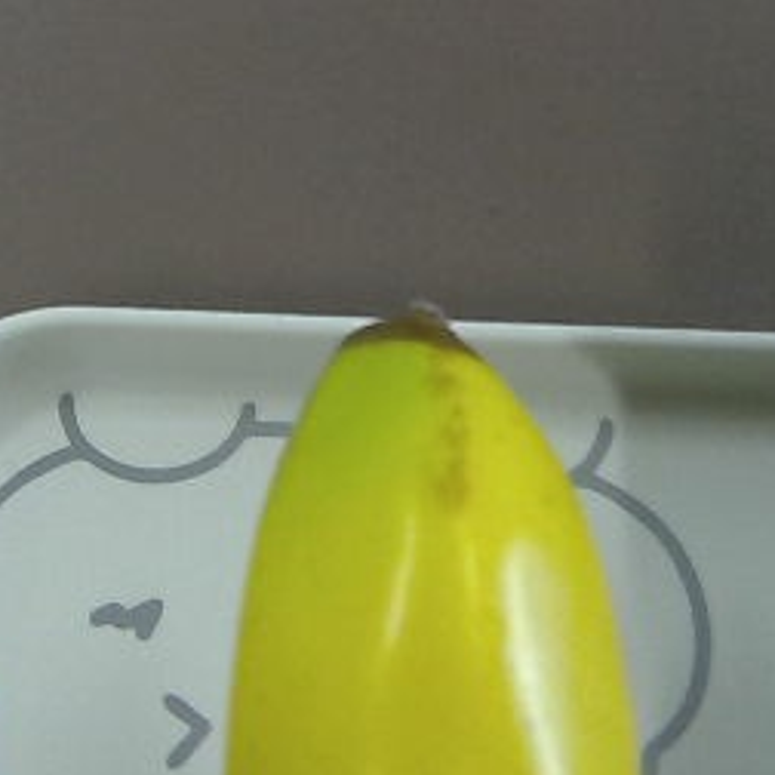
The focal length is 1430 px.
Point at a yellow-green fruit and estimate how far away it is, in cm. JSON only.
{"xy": [429, 718], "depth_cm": 12.2}
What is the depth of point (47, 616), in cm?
21.7
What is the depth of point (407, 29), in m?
0.25
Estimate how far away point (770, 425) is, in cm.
21.4
